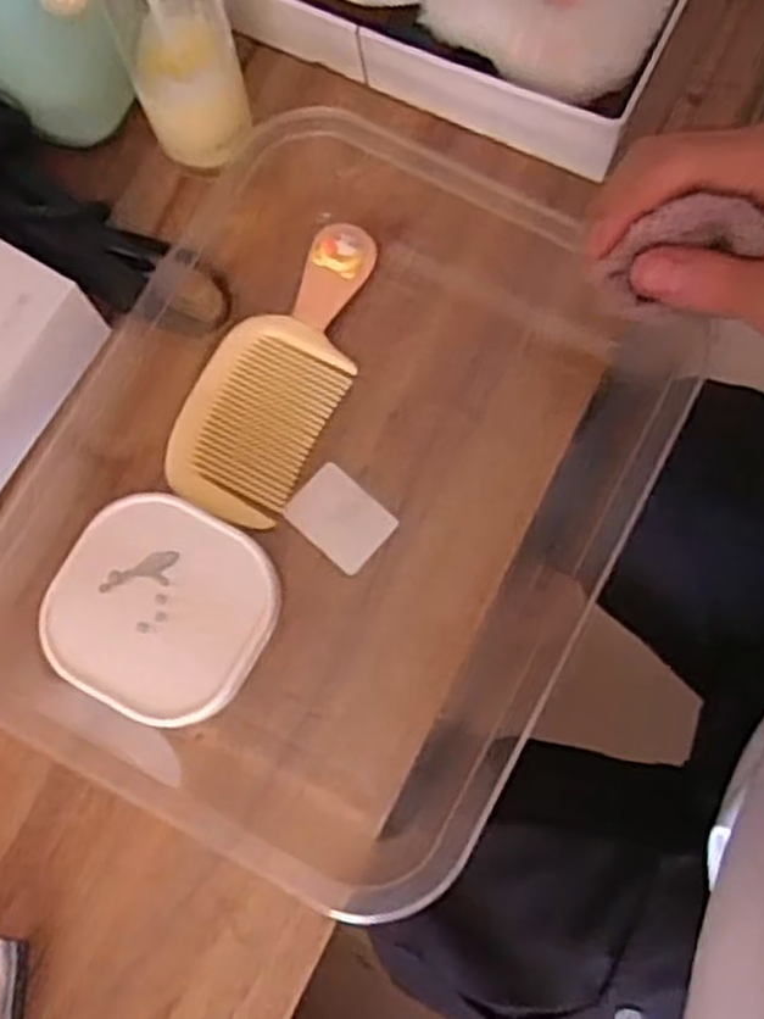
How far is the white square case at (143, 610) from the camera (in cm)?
37.9
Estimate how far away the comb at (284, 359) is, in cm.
40.3
